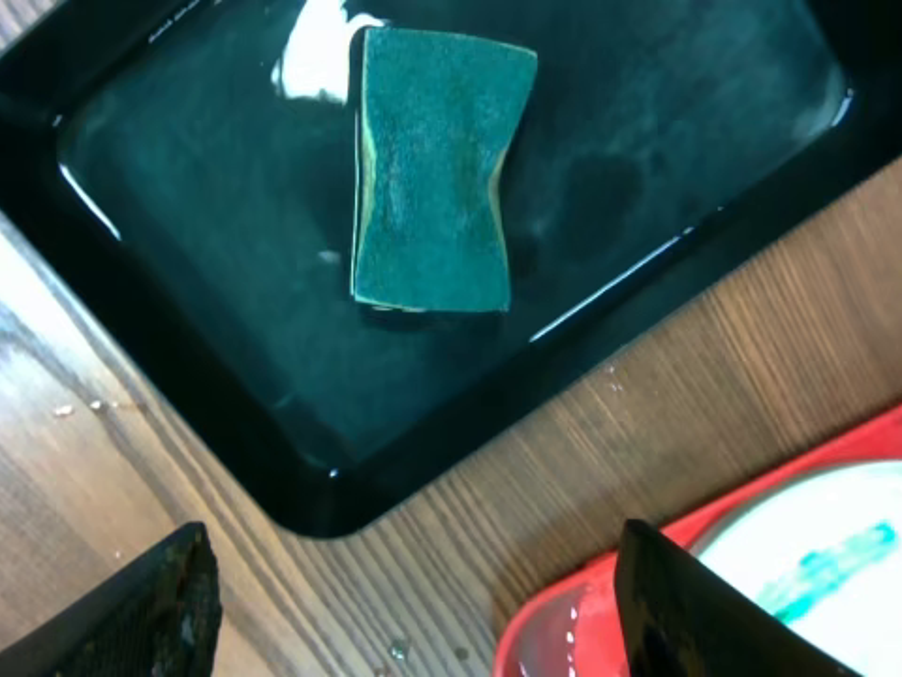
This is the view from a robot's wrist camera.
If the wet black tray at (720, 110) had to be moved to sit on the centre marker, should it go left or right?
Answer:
Left
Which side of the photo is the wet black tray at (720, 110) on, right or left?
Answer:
Right
